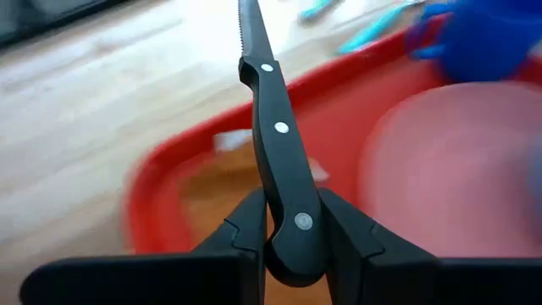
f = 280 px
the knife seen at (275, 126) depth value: 4.1 inches.
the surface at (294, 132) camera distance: 4.1 inches.
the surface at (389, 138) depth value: 10.1 inches.
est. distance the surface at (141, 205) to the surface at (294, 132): 8.3 inches.
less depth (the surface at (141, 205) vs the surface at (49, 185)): The surface at (141, 205).
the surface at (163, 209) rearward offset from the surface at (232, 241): 8.0 inches.
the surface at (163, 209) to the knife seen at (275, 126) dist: 8.1 inches.
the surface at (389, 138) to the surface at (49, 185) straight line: 14.2 inches.
